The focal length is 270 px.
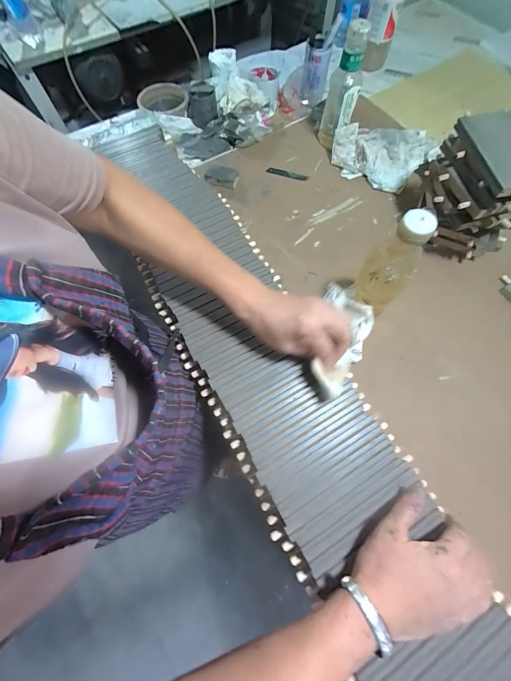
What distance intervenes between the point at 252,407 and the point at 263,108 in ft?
2.403

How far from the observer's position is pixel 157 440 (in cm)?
30.6

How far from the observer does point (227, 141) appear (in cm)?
68.8

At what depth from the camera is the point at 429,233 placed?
31.6 centimetres

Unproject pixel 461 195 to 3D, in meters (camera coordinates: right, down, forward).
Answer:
(0.345, -0.243, 0.456)

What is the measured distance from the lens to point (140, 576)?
1.086m

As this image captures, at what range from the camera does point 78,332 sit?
202mm

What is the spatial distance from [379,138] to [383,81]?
341mm

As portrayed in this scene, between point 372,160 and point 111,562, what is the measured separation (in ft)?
5.417

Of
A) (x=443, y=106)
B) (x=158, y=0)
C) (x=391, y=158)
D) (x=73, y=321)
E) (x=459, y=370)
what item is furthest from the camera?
(x=158, y=0)

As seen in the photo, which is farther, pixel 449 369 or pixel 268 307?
pixel 449 369

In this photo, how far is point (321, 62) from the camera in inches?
25.64

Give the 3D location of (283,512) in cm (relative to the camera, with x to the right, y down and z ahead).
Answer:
(3.0, 18.6, 29.4)

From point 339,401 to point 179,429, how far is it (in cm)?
20.5

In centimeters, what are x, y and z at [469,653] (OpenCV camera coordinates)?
(20.2, 29.6, 25.7)

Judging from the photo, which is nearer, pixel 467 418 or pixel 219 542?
pixel 467 418

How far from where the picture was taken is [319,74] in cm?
68.4

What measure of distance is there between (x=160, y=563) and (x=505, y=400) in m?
1.331

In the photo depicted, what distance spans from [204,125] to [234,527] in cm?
147.0

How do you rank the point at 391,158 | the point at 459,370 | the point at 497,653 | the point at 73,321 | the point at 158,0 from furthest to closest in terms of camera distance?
the point at 158,0 → the point at 391,158 → the point at 459,370 → the point at 497,653 → the point at 73,321

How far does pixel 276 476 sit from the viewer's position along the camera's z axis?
306 millimetres

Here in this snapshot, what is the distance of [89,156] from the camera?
0.836 feet

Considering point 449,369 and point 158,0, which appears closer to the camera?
point 449,369
